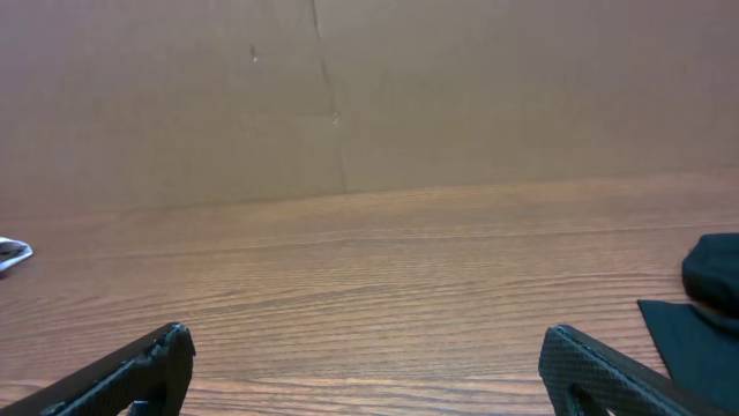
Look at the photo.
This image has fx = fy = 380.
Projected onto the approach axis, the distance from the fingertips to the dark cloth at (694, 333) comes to 16.0 centimeters.
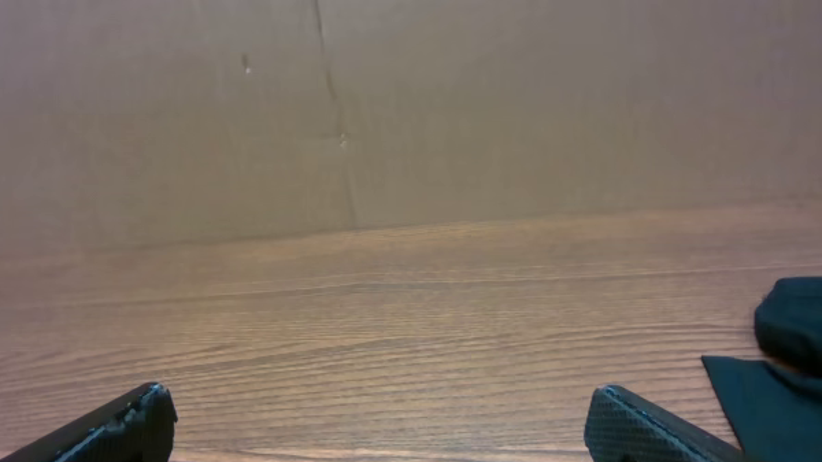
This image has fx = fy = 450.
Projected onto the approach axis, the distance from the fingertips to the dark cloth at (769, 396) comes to 15.9 centimeters.
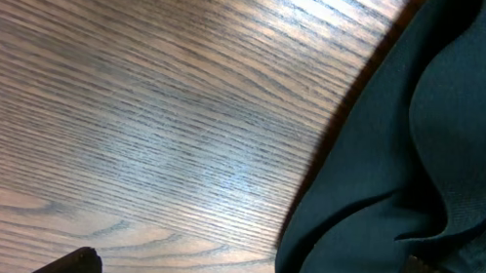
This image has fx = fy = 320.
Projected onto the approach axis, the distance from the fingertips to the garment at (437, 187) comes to 7.2 centimeters.
